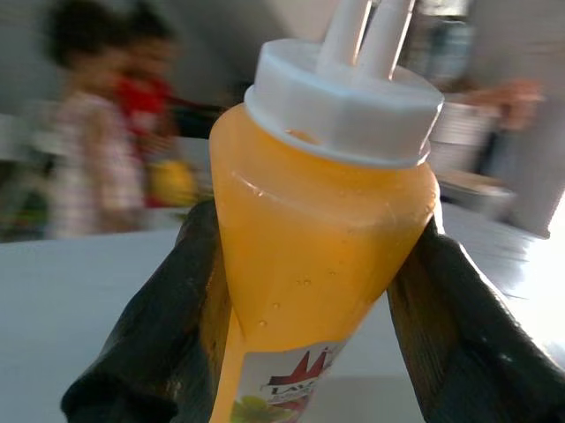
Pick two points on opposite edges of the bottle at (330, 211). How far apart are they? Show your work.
Real span ≈ 4.0 cm
Edges: (217, 211), (432, 211)
Span in pixels = 432 - 217 = 215 px
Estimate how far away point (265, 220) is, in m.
0.06
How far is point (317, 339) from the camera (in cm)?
8.4
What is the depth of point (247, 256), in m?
0.07
